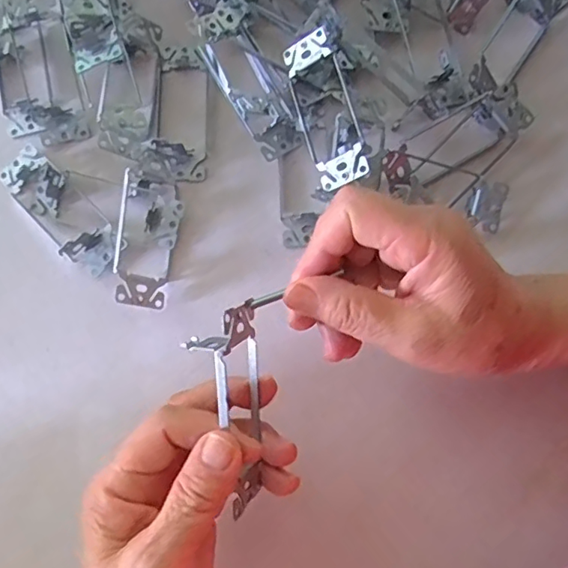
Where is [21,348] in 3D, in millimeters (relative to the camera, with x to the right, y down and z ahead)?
(-172, 42, 361)

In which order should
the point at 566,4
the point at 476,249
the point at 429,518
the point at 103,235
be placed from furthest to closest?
1. the point at 566,4
2. the point at 103,235
3. the point at 429,518
4. the point at 476,249

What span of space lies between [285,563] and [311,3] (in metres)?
0.376

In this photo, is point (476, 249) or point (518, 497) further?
point (518, 497)

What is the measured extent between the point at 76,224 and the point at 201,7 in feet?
0.585

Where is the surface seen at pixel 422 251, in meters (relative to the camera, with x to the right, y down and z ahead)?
(0.063, -0.015, 0.251)

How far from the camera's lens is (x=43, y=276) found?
1.217 feet

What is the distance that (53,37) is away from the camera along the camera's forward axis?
40.6 centimetres

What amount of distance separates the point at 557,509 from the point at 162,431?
9.58 inches

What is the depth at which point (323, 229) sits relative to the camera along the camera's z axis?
26.2 centimetres

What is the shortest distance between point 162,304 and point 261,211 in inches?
3.60

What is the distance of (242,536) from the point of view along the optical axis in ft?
1.079

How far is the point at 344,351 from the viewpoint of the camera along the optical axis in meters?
0.294

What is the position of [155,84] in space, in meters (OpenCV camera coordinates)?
(-0.093, -0.144, 0.397)

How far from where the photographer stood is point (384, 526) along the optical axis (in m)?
0.330

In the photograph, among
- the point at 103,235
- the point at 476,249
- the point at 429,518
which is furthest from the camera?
the point at 103,235

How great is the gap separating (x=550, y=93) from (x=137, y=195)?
0.299 meters

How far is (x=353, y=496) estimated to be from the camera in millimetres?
332

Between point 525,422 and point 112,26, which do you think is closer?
point 525,422

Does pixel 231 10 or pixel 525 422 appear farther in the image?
pixel 231 10

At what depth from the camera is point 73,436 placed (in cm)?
34.5

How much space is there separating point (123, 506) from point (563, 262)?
1.009 feet

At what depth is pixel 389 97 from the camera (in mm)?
393
